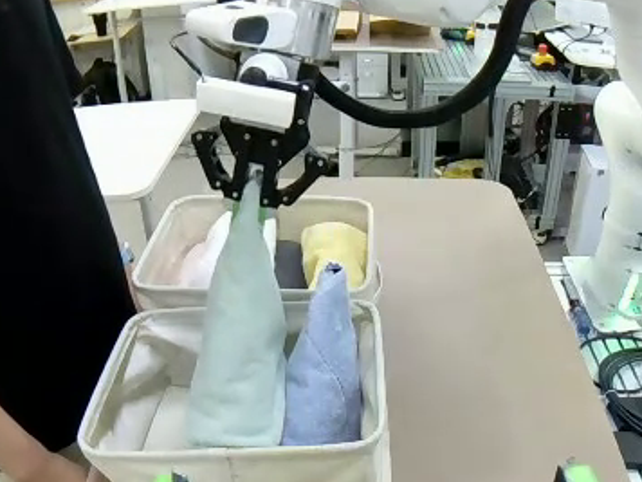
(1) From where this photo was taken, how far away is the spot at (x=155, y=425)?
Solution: about 710 mm
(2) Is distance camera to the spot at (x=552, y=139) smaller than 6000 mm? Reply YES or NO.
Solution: YES
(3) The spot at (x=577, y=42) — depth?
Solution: about 2508 mm
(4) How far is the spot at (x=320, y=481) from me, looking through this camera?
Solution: about 542 mm
